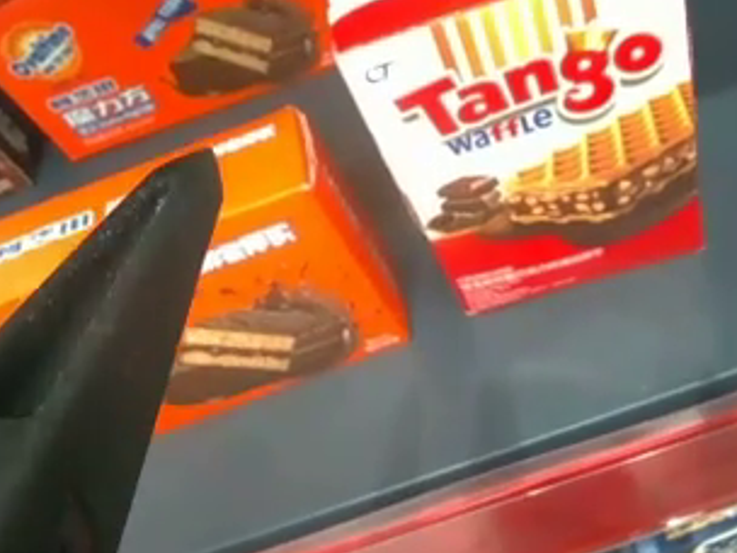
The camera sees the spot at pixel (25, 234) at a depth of 28.1 centimetres.
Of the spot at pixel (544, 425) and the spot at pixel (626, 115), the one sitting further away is the spot at pixel (544, 425).
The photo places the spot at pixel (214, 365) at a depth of 31.3 centimetres.
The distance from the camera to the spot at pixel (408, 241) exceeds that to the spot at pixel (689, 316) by 6.4 centimetres.
